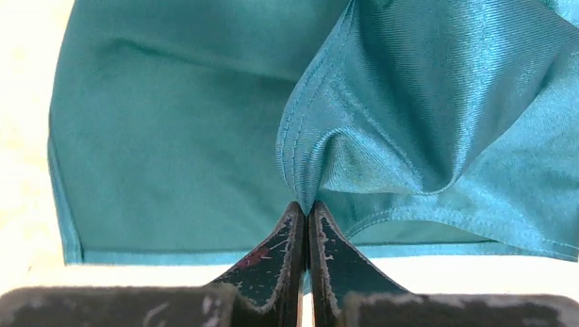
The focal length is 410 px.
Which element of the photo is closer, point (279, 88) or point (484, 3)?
point (484, 3)

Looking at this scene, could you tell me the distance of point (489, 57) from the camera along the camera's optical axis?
134mm

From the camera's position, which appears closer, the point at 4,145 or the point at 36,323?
the point at 36,323

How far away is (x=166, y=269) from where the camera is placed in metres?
0.23

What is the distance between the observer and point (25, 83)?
0.21m

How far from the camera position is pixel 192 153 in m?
0.21

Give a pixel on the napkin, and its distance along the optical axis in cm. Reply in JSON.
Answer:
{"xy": [447, 74], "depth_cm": 14.0}

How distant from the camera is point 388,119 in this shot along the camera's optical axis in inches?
5.87

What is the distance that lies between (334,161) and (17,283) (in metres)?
0.20

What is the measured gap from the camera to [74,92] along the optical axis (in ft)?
0.67

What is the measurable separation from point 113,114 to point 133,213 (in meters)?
0.05

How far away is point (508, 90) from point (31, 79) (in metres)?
0.21

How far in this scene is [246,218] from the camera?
0.22 metres

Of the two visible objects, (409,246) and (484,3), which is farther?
(409,246)

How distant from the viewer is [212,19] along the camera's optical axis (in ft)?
0.62

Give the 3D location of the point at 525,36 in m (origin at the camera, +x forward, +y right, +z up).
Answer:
(0.137, 0.084, 0.045)

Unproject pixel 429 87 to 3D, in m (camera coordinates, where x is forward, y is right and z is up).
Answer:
(0.144, 0.051, 0.028)

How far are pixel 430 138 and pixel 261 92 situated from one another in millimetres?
89
